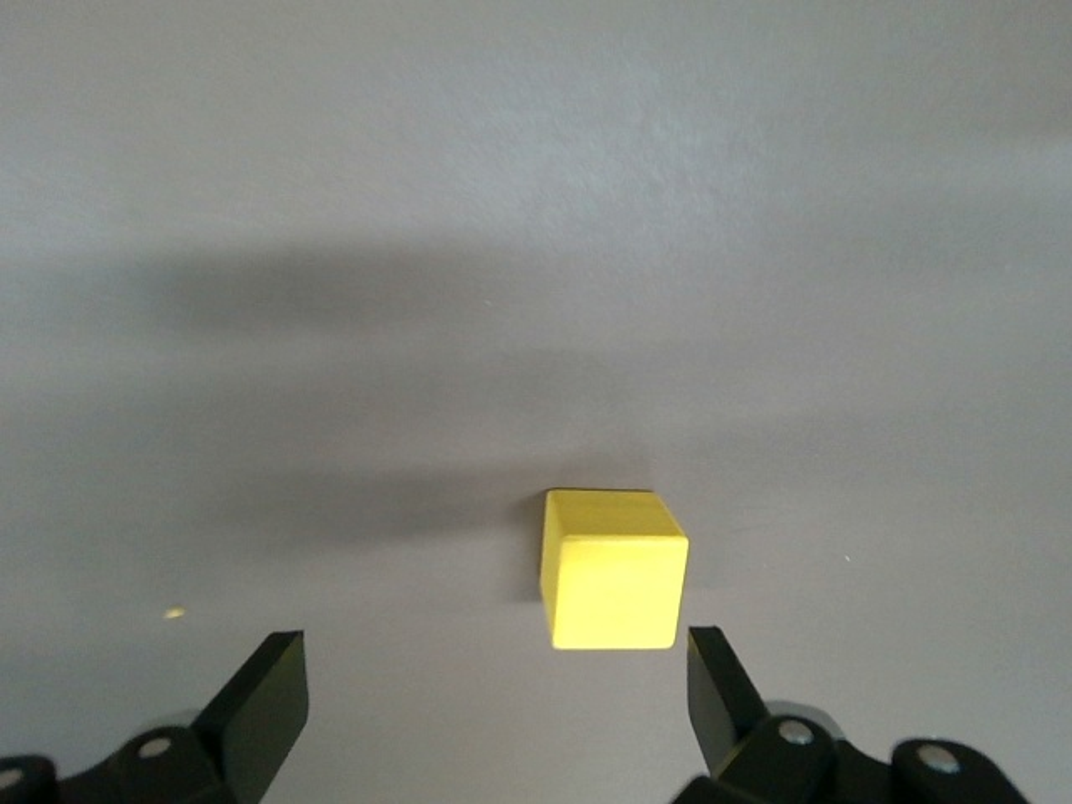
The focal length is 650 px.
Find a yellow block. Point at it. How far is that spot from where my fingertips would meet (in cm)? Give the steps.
Where the fingertips would meet: pixel (497, 640), depth ≈ 16.4 cm
Yellow block: pixel (615, 548), depth ≈ 24.0 cm
Ahead = object depth - fingertip depth = 24.0 - 16.4 = 7.6 cm
Right of the fingertips ≈ 3.9 cm
Down from the fingertips ≈ -0.7 cm
Distance = √(ahead² + right² + down²) = √(7.6² + 3.9² + (-0.7)²) = 8.6 cm
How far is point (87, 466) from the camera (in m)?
0.261
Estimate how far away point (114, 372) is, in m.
0.253
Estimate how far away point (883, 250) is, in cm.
27.0
